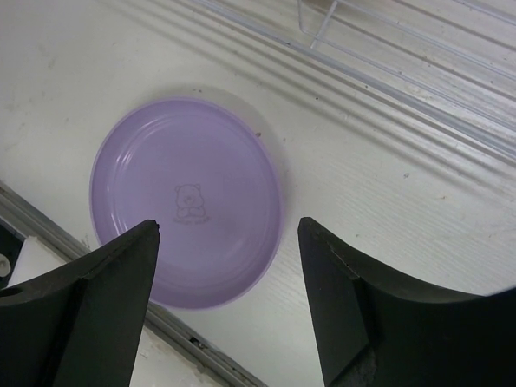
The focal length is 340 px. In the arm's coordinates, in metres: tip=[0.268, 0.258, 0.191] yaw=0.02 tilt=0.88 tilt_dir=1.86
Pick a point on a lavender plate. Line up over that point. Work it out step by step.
Lavender plate: pixel (186, 196)
Where the gripper would land: (293, 194)
Offset right in the picture ~ -0.101 m
Offset up in the picture ~ -0.002 m
Picture right, in the arm's axes = (cos(yaw), sin(yaw)) = (cos(0.02), sin(0.02)) = (1.000, 0.020)
Picture up, in the arm's axes = (-sin(yaw), cos(yaw)) = (-0.020, 1.000)
Move = offset right * picture right + offset up * picture up = -0.101 * (1.000, 0.020) + (-0.002) * (-0.020, 1.000) = (-0.101, -0.004) m
Target = tip + move = (0.268, 0.258) + (-0.101, -0.004) = (0.167, 0.254) m
Length of the move = sqrt((-0.101)**2 + (-0.004)**2) = 0.101 m
Lined up before the move (within 0.02 m)? 0.101 >= 0.02, so no
